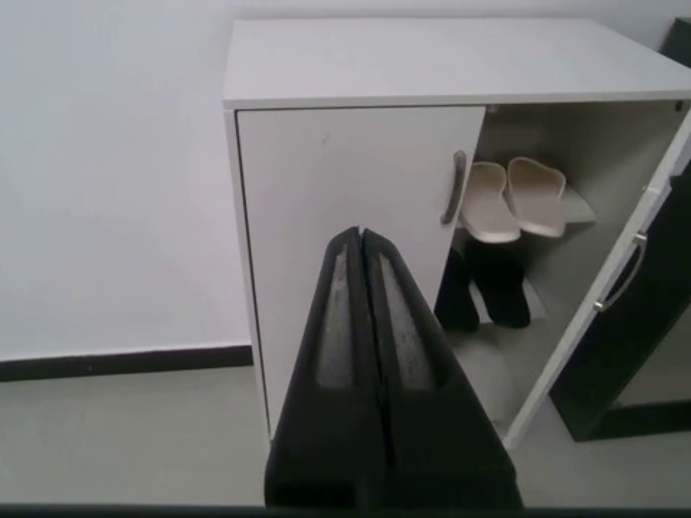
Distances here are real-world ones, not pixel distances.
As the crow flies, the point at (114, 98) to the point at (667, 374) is 1045 mm.
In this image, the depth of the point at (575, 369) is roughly 997 mm.
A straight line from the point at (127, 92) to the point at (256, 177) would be 340 mm long.
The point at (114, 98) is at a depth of 671 mm.
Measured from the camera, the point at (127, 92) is 668 mm away.
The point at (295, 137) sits 450 mm from the camera.
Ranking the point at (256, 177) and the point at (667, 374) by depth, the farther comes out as the point at (667, 374).
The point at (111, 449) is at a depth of 944 mm.
